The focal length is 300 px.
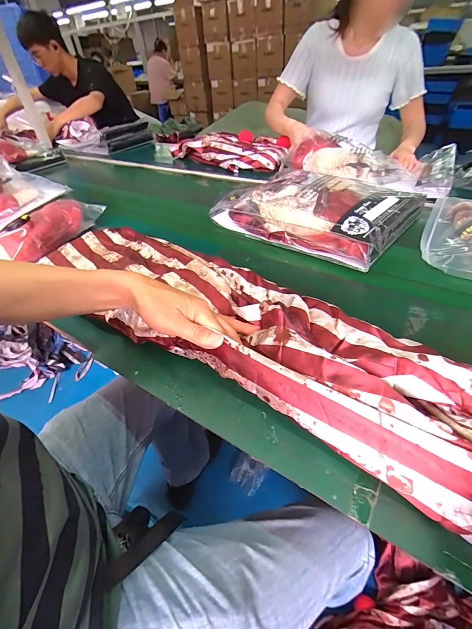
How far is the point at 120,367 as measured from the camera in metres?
0.423

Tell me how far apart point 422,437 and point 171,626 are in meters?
0.338

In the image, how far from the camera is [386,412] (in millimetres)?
270

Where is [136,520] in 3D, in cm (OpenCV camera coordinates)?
(-14.4, 30.0, 43.1)

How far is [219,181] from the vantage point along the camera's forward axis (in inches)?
41.99

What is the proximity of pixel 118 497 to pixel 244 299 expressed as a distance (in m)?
0.397

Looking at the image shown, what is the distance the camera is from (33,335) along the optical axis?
1475 mm

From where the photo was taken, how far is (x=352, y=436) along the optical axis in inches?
10.83

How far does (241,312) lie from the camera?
0.429 m

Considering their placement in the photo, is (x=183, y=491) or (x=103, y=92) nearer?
(x=183, y=491)

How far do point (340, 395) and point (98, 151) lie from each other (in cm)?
163.4

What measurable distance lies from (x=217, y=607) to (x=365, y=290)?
1.608ft

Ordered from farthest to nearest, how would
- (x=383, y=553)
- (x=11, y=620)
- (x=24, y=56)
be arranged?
1. (x=24, y=56)
2. (x=383, y=553)
3. (x=11, y=620)

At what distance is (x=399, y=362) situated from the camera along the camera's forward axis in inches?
12.29

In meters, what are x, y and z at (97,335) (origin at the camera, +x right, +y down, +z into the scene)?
(-0.223, 0.033, 0.477)

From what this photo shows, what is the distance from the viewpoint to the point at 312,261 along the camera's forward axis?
593mm

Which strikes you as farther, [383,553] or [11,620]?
[383,553]

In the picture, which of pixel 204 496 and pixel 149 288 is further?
pixel 204 496

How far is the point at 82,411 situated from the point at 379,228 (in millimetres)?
629

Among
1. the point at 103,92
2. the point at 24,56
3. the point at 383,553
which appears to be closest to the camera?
the point at 383,553

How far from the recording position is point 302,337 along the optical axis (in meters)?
0.344

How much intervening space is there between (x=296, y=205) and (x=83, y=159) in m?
1.320

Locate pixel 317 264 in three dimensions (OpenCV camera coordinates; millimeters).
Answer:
(162, -100, 586)
